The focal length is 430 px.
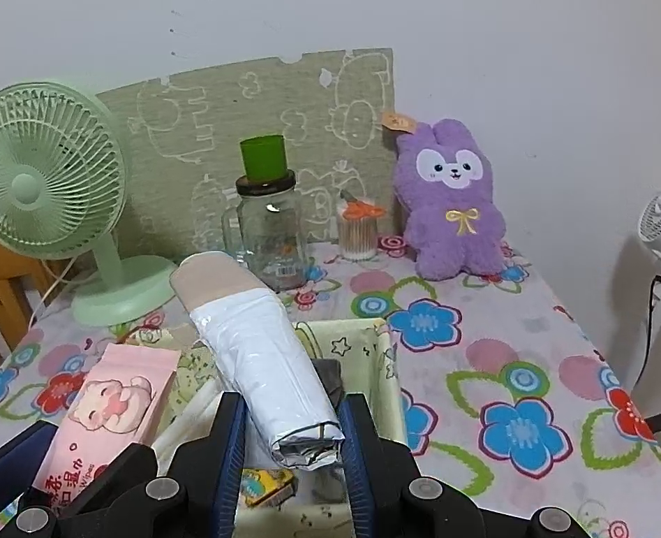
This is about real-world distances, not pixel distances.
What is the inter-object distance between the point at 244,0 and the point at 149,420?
55.6 centimetres

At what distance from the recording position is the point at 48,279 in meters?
0.616

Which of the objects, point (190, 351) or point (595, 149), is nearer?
point (190, 351)

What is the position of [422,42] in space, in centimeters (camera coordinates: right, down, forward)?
(13.4, -31.7, 53.4)

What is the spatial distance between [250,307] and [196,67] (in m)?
0.519

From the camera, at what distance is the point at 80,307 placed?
51.8cm

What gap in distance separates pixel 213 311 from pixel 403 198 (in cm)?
45.1

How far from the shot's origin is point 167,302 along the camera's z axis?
53.7cm

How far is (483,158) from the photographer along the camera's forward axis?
0.542 meters

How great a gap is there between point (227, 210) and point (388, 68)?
1.039 ft

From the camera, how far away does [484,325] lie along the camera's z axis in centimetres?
43.5

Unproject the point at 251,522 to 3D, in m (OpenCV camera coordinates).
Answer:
(-0.034, 0.114, 0.167)

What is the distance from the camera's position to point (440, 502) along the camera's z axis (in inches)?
2.78

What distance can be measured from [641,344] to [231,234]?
2.432 feet

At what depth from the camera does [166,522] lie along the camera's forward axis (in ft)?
0.214

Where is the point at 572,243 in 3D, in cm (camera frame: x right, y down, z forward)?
(43.4, -5.1, 68.2)

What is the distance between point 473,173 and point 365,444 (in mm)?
495

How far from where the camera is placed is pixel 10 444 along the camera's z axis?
10.7cm

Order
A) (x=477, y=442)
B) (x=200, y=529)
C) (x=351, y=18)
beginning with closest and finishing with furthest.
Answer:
(x=200, y=529), (x=477, y=442), (x=351, y=18)

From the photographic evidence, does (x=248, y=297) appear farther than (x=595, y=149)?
No

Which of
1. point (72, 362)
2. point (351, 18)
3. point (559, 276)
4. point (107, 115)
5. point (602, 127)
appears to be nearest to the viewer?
point (107, 115)

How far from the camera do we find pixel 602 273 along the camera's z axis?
713mm
